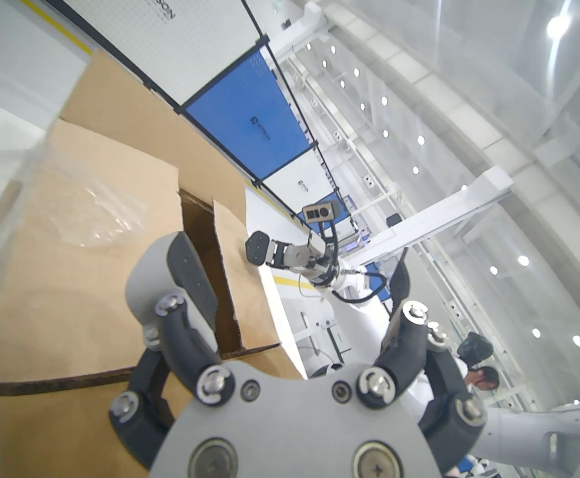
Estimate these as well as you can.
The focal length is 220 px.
depth from camera for the point at (61, 180)
A rough figure will do. Spell it out. Answer: one hundred sixty-seven millimetres
What's the depth to the point at (120, 150)? A rough figure will do. Spell it out. Answer: two hundred twenty-six millimetres
Along the viewing direction, how far away is the point at (106, 126)? A rough figure will do. Spell it out. Answer: two hundred nineteen millimetres
How far off is the point at (120, 150) from the point at (196, 99)? A rough figure will do. Spell it out. Answer: two thousand three hundred thirty-six millimetres
What's the camera depth reading for the point at (101, 200)? A rough figure will do. Spell it out. Answer: one hundred eighty-nine millimetres
Say whether the point at (191, 45) sits closer to the lens than the point at (196, 99) does. Answer: yep
Range to the point at (284, 407)? A rough figure will do. Spell it out. Answer: fifty-five millimetres
Checking: how far is the point at (284, 407) from the point at (101, 200)? A rough figure will do. Spell it out. Answer: two hundred thirty-three millimetres
